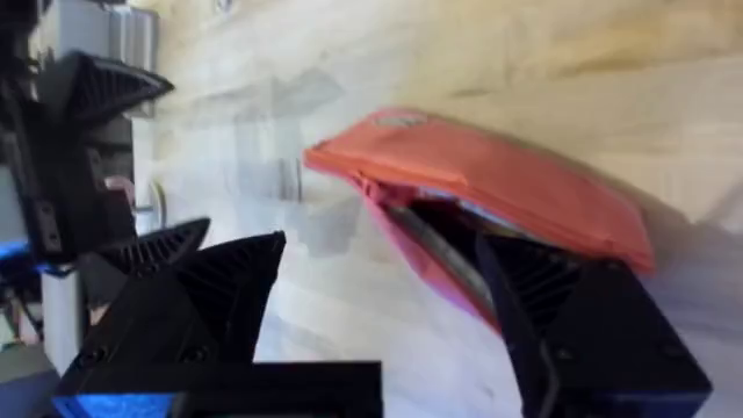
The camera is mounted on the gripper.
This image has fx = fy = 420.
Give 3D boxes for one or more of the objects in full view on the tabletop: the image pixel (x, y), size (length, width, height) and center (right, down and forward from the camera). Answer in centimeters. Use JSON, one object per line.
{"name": "red fabric pouch", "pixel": [395, 158], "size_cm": [19.9, 8.4, 9.8], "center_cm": [5.7, -0.5, 25.5]}

